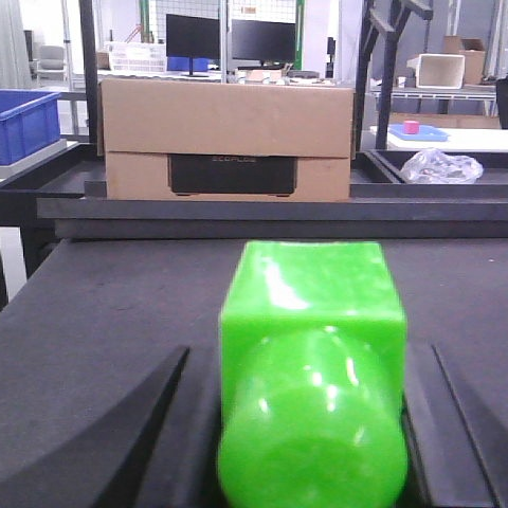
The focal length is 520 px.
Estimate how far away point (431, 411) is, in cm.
8.9
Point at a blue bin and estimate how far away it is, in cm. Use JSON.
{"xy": [17, 122], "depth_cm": 147.9}
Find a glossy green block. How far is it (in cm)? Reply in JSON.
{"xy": [313, 307], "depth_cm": 9.0}
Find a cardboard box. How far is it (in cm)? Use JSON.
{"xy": [225, 137], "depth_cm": 95.7}
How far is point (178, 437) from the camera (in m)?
0.084
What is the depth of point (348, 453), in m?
0.077
